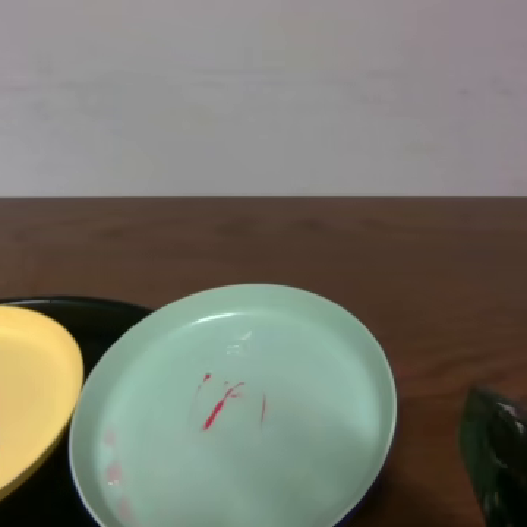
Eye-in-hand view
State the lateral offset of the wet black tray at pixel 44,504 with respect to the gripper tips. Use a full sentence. Measured sideways from the fingers, the position of the wet black tray is 90 millimeters to the left.
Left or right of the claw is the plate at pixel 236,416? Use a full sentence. In this image, the plate at pixel 236,416 sits on the gripper's right.
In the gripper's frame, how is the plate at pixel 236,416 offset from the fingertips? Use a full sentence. In the end effector's own frame, reaching the plate at pixel 236,416 takes a move of 14 millimeters to the right, 126 millimeters down and 143 millimeters forward.
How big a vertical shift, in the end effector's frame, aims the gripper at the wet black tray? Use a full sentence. Looking through the wrist camera, the vertical separation between the gripper's forward line and the wet black tray is 152 millimeters down.
